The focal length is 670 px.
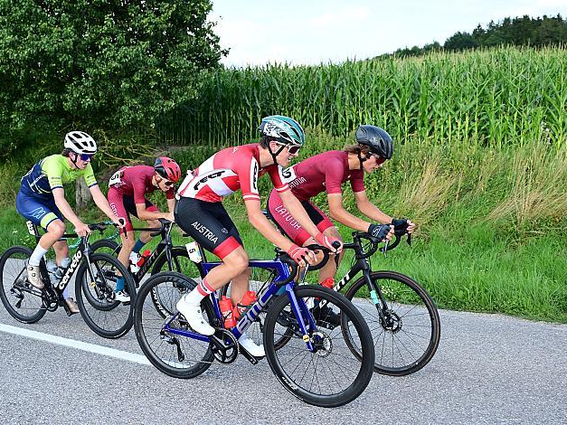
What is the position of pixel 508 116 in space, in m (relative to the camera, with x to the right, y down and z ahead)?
(4.83, -2.06, 14.29)

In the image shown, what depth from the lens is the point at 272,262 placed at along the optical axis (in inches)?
192

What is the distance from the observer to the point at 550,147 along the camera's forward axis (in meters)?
13.5

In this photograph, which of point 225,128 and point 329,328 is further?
point 225,128

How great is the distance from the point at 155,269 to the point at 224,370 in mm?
1889

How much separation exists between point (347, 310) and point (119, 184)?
468 cm

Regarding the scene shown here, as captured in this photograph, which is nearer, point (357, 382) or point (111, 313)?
point (357, 382)

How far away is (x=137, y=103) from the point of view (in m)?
14.8

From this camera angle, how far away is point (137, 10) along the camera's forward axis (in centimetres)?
1506

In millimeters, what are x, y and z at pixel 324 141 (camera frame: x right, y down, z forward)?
(965, -1683, 15838)

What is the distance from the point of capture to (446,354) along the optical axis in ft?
19.2

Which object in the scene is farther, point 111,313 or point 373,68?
point 373,68

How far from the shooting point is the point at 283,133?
194 inches

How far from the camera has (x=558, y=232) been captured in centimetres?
1040

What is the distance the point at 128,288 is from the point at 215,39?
12015 mm

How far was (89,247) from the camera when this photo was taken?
271 inches

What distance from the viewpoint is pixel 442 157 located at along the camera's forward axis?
13449 mm

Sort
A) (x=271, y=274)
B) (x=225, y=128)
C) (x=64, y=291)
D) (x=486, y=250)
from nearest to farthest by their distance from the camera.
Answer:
(x=271, y=274)
(x=64, y=291)
(x=486, y=250)
(x=225, y=128)

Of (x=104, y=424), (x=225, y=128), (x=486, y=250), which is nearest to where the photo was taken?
(x=104, y=424)

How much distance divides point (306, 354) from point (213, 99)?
1507cm

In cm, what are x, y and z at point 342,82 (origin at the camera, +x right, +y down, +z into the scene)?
(146, -323, 1662)

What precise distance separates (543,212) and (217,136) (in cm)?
1077

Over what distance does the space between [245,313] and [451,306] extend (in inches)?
135
